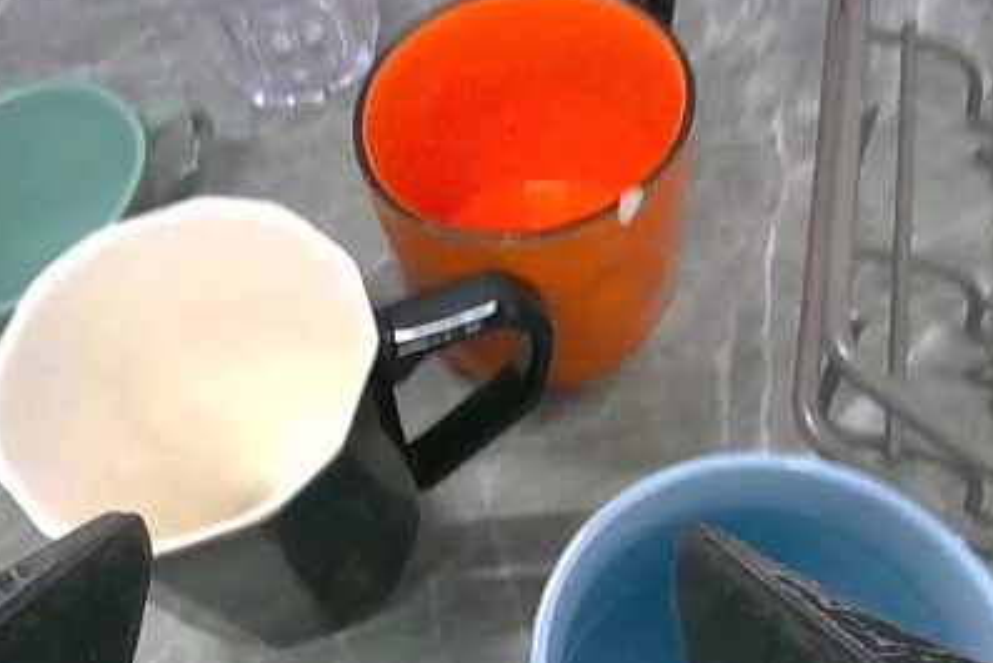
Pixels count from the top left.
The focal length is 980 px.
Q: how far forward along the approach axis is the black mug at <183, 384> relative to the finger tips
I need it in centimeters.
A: The black mug at <183, 384> is 8.5 cm ahead.
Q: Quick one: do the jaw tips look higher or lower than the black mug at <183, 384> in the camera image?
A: The jaw tips are lower in the camera image.
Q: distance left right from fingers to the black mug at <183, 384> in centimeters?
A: For the black mug at <183, 384>: 6.1 cm left.
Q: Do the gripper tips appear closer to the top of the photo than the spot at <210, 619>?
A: Yes.
